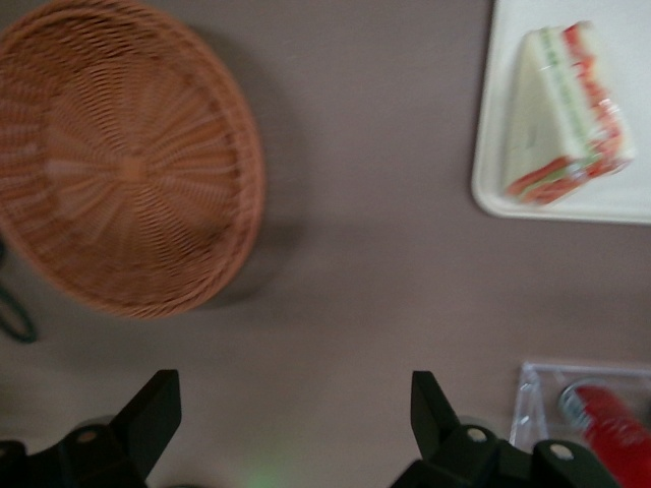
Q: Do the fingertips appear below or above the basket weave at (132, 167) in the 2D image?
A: below
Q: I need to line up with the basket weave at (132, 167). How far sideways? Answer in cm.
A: left: 18.7
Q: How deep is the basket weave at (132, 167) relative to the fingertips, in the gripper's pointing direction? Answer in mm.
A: 260
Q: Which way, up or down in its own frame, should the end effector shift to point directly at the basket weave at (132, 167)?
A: up
